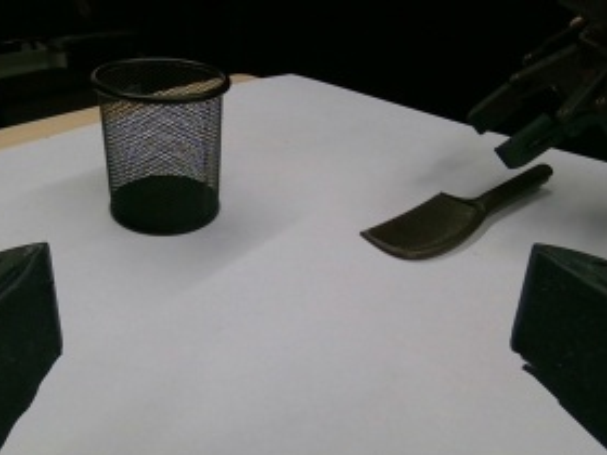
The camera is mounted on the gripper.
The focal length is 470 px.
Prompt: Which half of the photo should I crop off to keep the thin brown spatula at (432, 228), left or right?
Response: Left

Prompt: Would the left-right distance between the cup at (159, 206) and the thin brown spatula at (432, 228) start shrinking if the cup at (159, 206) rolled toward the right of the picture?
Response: Yes

